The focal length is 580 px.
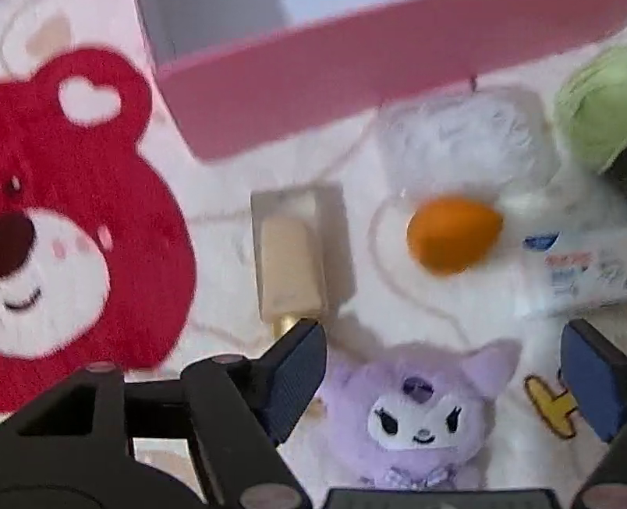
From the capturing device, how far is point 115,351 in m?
0.298

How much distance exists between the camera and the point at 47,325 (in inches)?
11.78

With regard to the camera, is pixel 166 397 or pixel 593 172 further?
pixel 593 172

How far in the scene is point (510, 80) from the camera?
1.093ft

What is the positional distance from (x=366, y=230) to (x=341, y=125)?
63 mm

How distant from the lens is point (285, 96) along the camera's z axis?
0.891 feet

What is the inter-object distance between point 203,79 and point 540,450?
244mm

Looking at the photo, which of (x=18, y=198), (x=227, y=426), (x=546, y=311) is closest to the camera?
(x=227, y=426)

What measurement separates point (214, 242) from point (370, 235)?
0.084 m

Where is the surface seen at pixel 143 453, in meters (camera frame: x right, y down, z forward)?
(-0.090, 0.100, 0.279)

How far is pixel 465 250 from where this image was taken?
287mm

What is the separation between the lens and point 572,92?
28.9 centimetres

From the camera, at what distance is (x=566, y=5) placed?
0.269 m

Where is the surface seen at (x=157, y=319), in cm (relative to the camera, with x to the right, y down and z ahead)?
(-8.4, 3.4, 30.3)

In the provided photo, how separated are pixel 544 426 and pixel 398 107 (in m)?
0.188

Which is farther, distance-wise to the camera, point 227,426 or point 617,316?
point 617,316

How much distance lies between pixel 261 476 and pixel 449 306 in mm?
246

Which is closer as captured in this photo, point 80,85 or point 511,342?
point 511,342

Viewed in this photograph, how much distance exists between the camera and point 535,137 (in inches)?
11.93

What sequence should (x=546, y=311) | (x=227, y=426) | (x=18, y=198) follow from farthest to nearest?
(x=18, y=198) > (x=546, y=311) > (x=227, y=426)

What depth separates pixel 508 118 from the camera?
305mm

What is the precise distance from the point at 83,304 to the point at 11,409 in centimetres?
7.4

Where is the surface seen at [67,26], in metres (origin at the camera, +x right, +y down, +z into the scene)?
(-0.166, -0.140, 0.337)
